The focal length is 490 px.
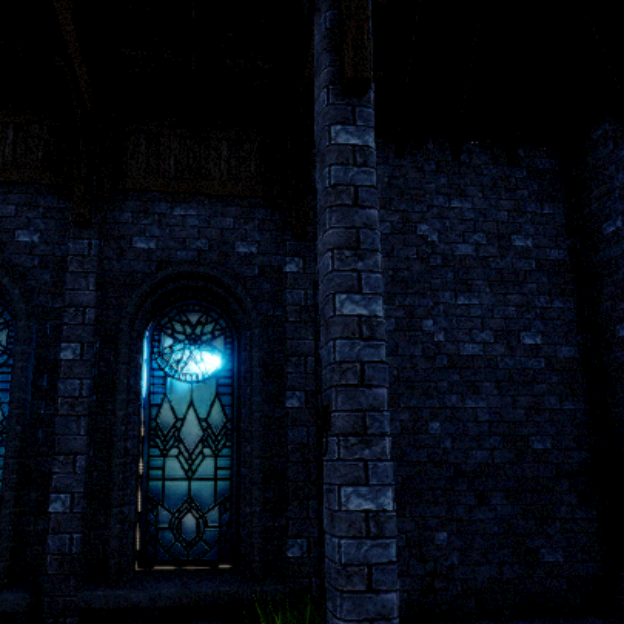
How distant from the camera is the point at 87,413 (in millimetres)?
5992

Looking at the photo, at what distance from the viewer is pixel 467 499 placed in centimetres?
680

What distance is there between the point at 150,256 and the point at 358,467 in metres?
4.51

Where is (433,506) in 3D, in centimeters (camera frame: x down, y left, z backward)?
(268, -166, -667)

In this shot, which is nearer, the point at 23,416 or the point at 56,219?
the point at 23,416

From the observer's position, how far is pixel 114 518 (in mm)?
5494

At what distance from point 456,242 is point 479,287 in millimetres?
769

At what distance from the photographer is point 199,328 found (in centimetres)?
712

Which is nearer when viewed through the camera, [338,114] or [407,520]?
[338,114]

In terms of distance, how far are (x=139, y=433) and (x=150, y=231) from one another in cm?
284

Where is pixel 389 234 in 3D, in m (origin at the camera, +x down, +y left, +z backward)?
(-1.11, -1.11, -7.78)

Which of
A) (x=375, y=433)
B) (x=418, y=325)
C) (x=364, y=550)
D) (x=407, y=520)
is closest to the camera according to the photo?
(x=364, y=550)

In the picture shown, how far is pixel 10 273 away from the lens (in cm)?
639

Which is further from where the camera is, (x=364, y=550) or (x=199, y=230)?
(x=199, y=230)

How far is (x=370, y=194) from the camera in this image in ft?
15.1

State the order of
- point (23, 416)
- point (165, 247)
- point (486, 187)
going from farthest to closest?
point (486, 187) > point (165, 247) > point (23, 416)

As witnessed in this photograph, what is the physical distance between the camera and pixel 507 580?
6.57 metres

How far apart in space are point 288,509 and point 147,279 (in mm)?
3672

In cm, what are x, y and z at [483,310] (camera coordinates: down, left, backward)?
(2, -252, -774)

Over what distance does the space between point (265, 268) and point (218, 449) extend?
266cm

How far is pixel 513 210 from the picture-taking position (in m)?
8.38

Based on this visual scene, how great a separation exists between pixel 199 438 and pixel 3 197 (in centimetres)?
428

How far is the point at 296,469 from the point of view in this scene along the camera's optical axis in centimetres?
635
